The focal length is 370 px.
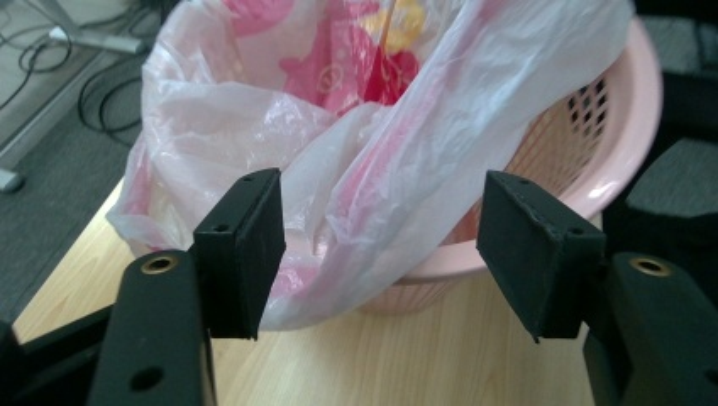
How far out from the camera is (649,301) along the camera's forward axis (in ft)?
0.199

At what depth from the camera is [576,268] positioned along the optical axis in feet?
0.242

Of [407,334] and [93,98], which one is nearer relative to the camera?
[407,334]

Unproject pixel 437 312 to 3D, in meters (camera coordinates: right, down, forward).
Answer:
(0.081, 0.113, 0.379)

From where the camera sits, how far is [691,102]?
1.464 ft

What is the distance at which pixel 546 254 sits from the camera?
76mm

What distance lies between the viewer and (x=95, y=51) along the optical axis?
1.651 metres

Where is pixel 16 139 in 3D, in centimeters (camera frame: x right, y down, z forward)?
(-130.7, -24.3, 139.1)

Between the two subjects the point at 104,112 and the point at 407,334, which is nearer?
the point at 407,334

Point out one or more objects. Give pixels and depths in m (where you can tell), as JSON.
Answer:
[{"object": "bag", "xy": [373, 170]}, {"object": "basket", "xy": [595, 161], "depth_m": 0.190}]

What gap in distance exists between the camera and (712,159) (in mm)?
1171

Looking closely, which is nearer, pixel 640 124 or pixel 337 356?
pixel 640 124

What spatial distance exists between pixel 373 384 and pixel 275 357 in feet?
0.332

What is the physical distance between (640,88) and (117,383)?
0.803 feet

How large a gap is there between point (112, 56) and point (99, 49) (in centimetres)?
10.7

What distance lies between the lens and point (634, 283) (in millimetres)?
65

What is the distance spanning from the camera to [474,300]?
38.2 centimetres

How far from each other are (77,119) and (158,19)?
62.7cm
